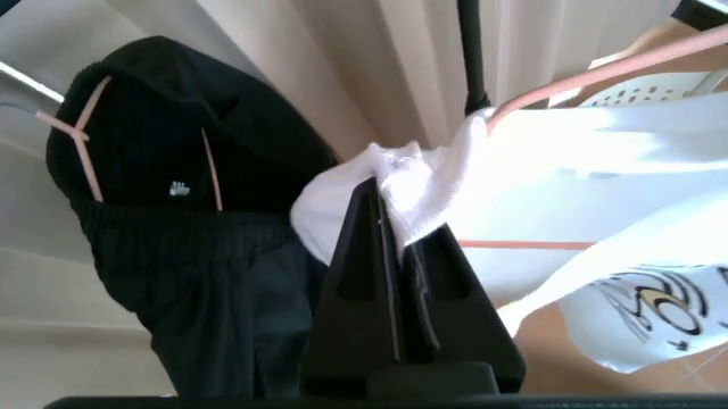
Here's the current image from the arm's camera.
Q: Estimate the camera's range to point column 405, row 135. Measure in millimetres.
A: 906 millimetres.
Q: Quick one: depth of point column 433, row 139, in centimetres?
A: 96.9 centimetres.
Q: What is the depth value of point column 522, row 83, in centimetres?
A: 93.6 centimetres.
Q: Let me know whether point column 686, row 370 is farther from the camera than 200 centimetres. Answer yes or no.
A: No.
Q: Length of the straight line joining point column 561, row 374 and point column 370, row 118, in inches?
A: 32.5 inches.
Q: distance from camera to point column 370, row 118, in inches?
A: 31.6 inches.
